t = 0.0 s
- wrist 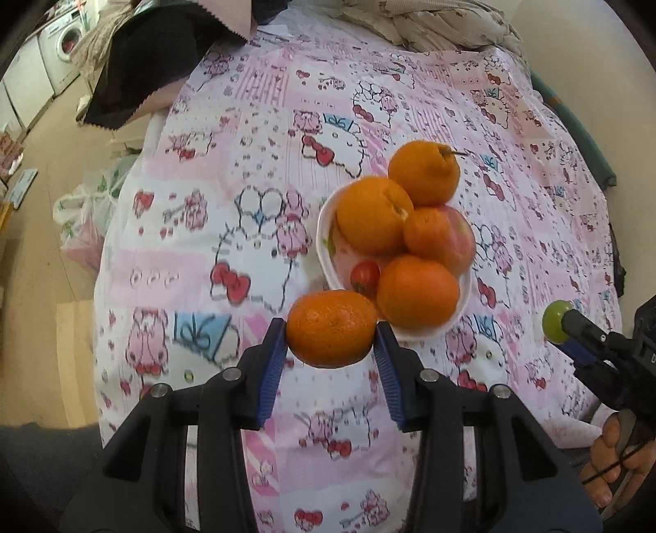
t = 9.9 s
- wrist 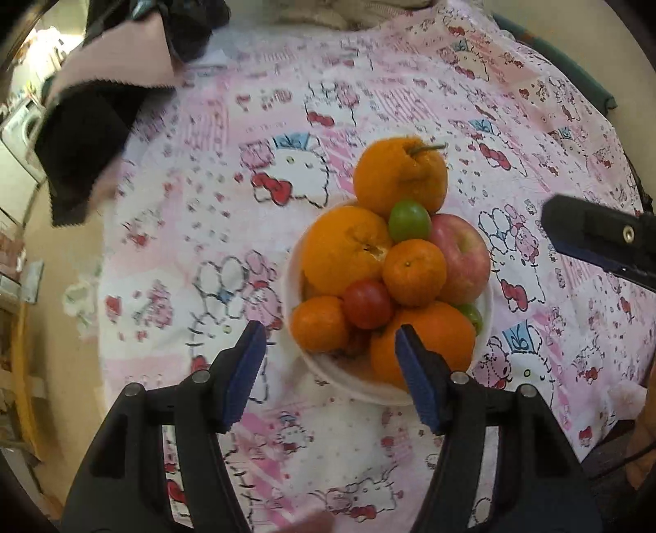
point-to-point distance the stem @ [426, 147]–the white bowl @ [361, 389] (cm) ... 19
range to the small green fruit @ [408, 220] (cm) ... 17
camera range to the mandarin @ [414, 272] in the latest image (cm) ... 15
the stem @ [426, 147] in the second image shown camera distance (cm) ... 16
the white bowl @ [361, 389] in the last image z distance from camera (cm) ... 17
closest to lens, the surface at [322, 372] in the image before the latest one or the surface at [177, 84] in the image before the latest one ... surface at [322, 372] in the image before the latest one
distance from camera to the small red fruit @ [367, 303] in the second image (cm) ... 16
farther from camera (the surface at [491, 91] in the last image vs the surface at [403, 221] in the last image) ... surface at [491, 91] in the last image
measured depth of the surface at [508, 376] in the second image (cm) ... 19
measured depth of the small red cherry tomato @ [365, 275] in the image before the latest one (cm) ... 24
